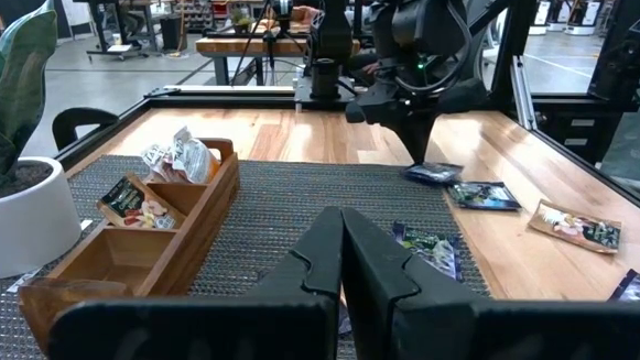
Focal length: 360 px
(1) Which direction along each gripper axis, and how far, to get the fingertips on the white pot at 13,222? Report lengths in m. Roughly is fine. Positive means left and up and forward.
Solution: 0.26, -0.09, 0.17
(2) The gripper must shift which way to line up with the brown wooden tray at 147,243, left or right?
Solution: left
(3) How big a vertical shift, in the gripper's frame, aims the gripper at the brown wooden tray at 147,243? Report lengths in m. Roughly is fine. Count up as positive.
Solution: -0.11
